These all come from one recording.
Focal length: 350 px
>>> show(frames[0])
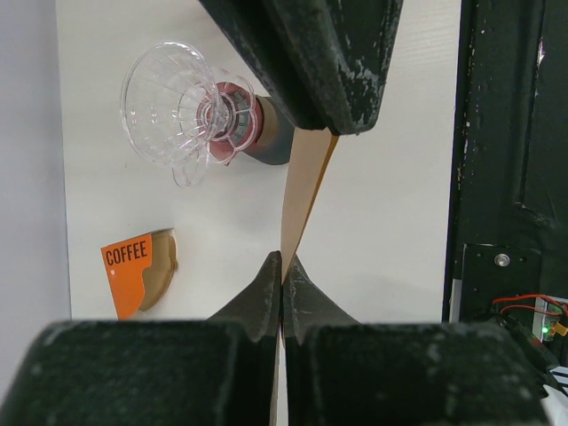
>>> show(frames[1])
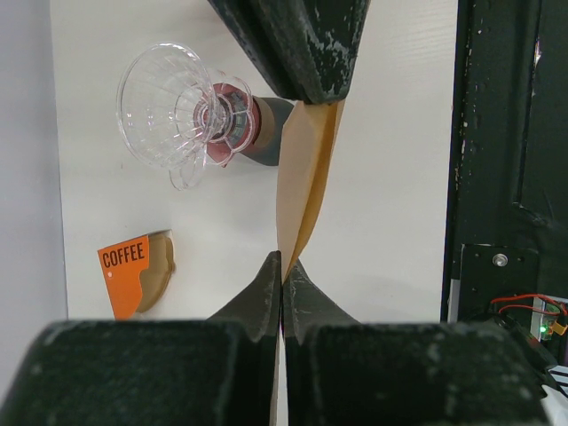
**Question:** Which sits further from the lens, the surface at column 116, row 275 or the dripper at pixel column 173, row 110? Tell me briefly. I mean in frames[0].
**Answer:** The surface at column 116, row 275 is further away.

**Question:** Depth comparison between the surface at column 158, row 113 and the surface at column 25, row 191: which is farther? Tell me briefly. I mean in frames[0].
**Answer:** The surface at column 25, row 191 is the more distant one.

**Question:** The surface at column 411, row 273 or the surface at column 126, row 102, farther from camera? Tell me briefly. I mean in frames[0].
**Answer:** The surface at column 411, row 273 is further.

